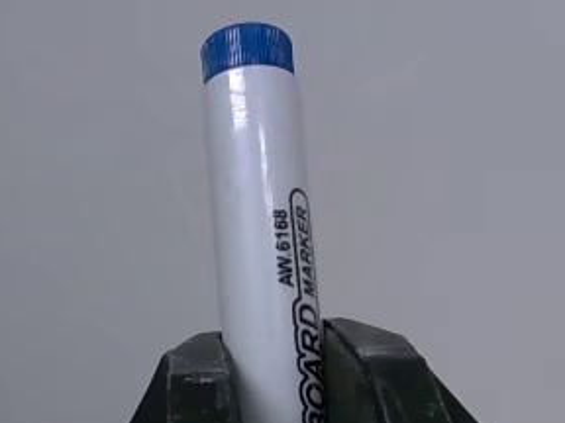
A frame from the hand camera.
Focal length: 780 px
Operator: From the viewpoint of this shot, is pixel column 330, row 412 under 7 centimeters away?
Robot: No
